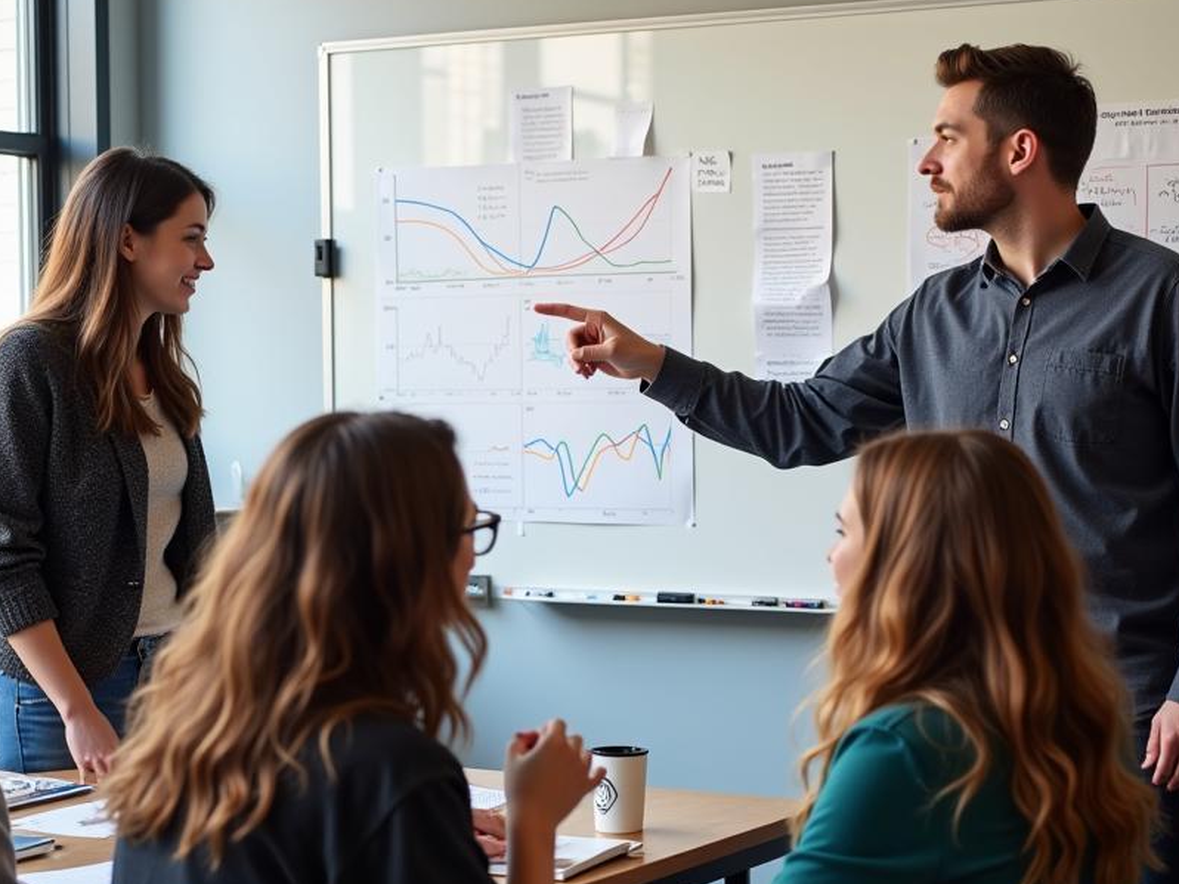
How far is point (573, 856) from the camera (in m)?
2.43
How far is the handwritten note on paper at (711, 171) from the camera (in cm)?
418.0
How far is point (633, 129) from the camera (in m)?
4.25
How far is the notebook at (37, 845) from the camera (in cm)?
246.7
